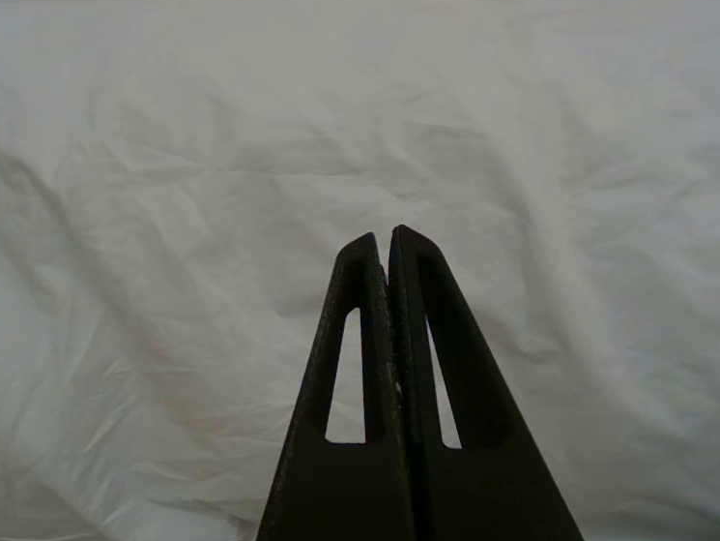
Operator: depth of the spot at <35, 493>
Report lengths in cm. Number only.
Robot: 48.3
Operator: Looking at this photo, what's the depth of the spot at <27, 414>? Report lengths in cm. Number only.
Robot: 45.7
Operator: I need to know: is the spot at <573, 75> over 65 centimeters from the camera?
Robot: No.
